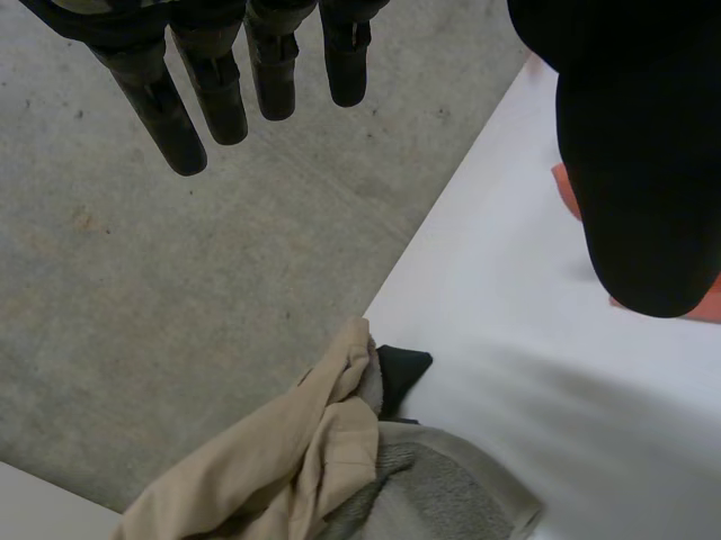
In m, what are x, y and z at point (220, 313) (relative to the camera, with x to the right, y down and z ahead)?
(-0.209, 0.058, 0.653)

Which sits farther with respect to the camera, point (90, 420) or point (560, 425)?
point (90, 420)

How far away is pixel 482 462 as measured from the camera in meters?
0.293

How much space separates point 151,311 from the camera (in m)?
0.625

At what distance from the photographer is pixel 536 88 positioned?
64.8 cm

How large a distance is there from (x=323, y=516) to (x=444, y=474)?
0.290 ft

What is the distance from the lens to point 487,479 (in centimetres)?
28.2

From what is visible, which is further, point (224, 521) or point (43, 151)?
point (43, 151)

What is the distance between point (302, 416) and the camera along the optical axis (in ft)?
1.017

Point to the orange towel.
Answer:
(564, 186)

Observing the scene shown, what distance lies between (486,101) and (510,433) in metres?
0.631

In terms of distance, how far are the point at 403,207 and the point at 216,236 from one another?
298mm

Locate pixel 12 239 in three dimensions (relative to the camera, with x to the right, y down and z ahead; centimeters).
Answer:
(-45.6, -4.6, 57.3)

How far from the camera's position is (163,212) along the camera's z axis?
2.049ft

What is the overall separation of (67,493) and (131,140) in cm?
49.0

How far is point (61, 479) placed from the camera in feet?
1.976

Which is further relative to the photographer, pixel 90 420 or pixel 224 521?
pixel 90 420

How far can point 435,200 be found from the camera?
2.440ft
